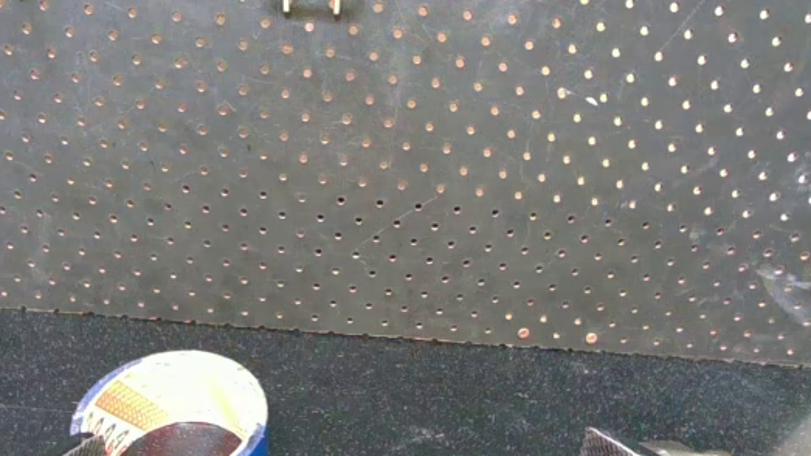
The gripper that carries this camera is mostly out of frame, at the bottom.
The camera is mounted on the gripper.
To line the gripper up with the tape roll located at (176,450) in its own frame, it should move 9.6 centimetres to the left and 13.9 centimetres down.
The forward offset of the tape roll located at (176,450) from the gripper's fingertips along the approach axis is 12.7 centimetres.
